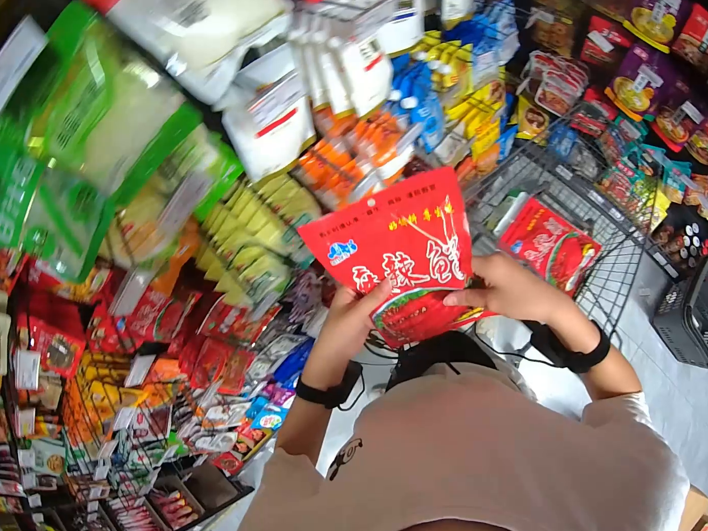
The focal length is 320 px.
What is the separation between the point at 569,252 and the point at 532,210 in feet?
0.497

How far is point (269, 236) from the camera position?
0.730m

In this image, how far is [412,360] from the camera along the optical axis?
1.846ft

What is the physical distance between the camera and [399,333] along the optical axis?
1.381 ft

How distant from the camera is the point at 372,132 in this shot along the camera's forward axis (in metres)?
0.690

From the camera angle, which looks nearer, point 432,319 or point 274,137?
point 432,319

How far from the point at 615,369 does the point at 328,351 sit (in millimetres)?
357

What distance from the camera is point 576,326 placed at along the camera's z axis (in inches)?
10.78

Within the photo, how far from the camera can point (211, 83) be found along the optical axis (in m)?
0.270

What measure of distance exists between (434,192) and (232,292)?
1.823 feet

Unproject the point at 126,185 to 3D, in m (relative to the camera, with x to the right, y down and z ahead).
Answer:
(-0.272, -0.092, 0.293)

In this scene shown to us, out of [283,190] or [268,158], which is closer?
[268,158]

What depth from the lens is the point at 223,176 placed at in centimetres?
57.9

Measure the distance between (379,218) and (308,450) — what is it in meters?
0.338

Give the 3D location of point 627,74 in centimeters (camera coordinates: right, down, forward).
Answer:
(90.6, -65.4, 59.8)

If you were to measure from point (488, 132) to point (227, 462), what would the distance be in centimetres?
193.5

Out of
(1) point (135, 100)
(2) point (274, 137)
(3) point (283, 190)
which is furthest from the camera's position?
(3) point (283, 190)

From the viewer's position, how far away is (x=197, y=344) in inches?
30.07

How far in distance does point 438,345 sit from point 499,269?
28.7cm

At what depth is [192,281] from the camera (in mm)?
752

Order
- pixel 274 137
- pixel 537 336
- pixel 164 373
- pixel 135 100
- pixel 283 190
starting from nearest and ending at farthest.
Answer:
pixel 135 100, pixel 537 336, pixel 274 137, pixel 283 190, pixel 164 373

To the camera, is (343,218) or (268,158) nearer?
(343,218)

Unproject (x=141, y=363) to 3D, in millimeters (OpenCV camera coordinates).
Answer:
(-382, 173, 449)
